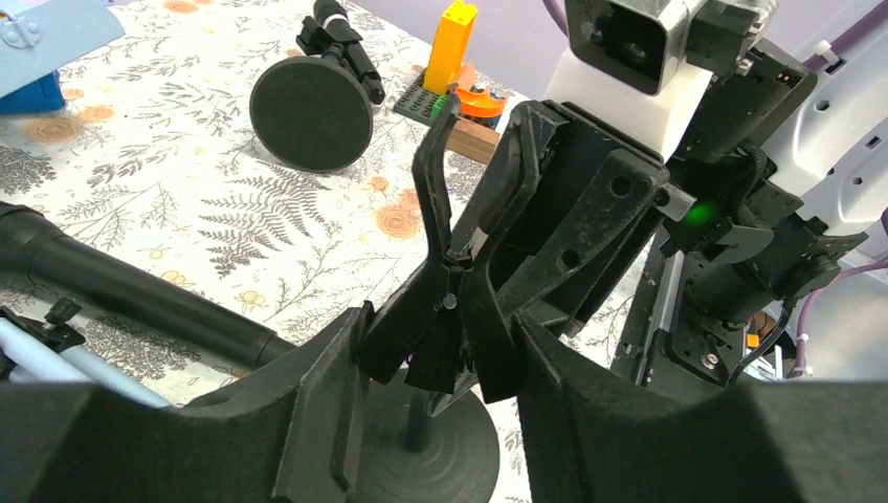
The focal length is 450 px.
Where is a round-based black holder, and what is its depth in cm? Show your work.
Pixel: (309, 104)
Edges: (249, 114), (372, 114)
Apparent size = 372 - 249 = 123 px
True size: about 11.0 cm
Depth = focal length * true size / apparent size = 450 * 11.0 / 123 = 40.2 cm
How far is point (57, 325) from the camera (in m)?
0.260
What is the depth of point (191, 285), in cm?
33.3
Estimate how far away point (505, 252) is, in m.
0.212
